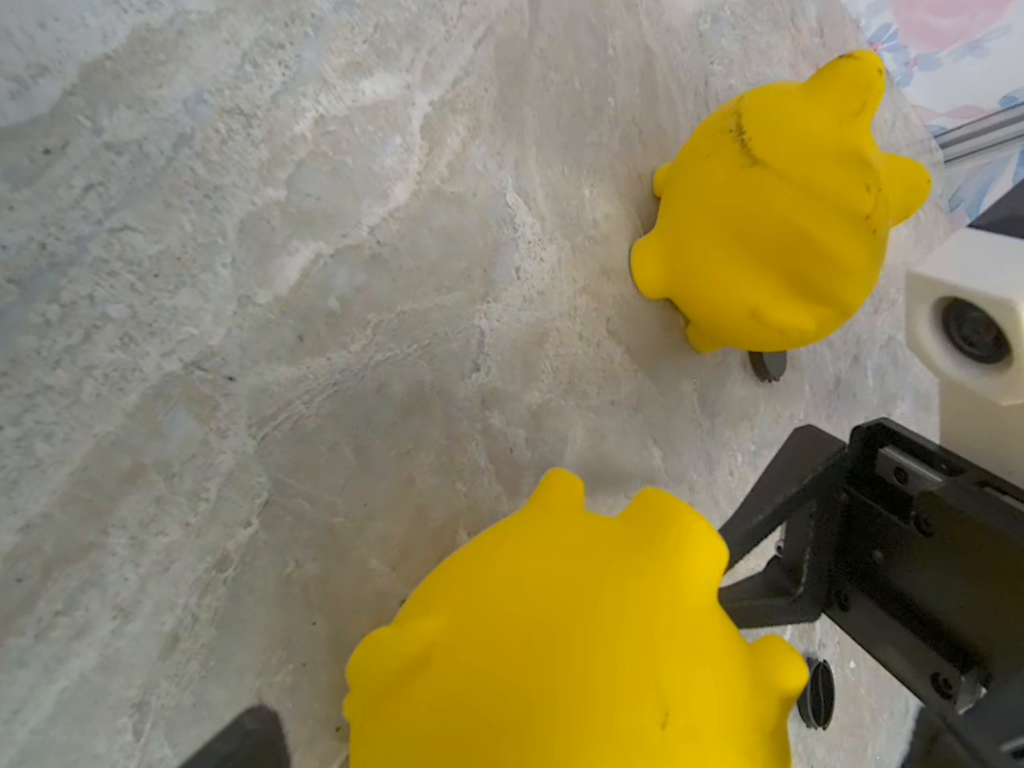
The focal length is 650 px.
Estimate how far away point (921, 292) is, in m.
0.16
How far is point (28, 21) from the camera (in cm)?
14.9
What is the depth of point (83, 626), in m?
0.14
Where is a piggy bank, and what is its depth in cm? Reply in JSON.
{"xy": [781, 191], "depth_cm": 25.4}
